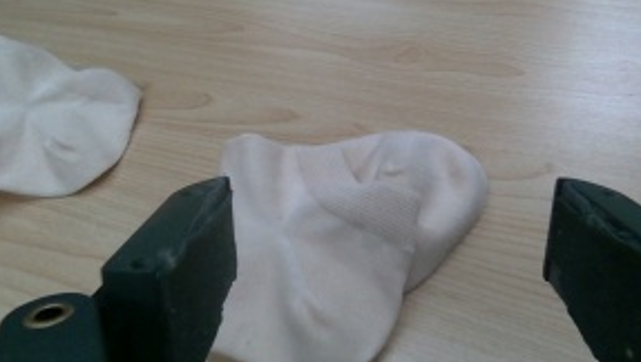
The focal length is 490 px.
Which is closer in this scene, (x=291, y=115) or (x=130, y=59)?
(x=291, y=115)

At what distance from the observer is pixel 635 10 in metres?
0.244

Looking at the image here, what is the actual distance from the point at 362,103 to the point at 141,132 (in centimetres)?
11.0

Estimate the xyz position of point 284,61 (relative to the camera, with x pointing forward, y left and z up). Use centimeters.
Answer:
(26.6, 1.9, 6.5)

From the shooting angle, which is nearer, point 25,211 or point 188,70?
point 25,211

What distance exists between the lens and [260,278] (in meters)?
0.180

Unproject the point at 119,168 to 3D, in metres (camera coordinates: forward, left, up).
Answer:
(0.232, 0.093, 0.006)

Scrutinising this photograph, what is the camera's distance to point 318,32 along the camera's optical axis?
0.917 ft

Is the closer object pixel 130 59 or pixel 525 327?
pixel 525 327

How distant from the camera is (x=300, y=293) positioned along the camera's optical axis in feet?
0.567

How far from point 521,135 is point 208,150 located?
0.461ft

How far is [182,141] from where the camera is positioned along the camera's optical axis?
237 millimetres

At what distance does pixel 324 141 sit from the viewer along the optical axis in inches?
8.68

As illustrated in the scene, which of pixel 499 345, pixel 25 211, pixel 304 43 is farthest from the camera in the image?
pixel 304 43

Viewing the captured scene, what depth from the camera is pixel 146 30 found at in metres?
0.311

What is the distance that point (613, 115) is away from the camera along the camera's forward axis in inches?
7.88

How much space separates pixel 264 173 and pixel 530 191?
0.110 m

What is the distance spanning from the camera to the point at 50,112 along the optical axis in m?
0.238

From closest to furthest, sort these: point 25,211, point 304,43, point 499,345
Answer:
point 499,345
point 25,211
point 304,43

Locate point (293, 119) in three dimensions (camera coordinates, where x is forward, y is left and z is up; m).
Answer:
(0.234, 0.012, 0.029)

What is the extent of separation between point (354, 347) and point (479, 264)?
0.172 ft

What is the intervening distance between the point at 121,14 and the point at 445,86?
22.6 centimetres

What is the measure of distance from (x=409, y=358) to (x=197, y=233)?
3.85 inches
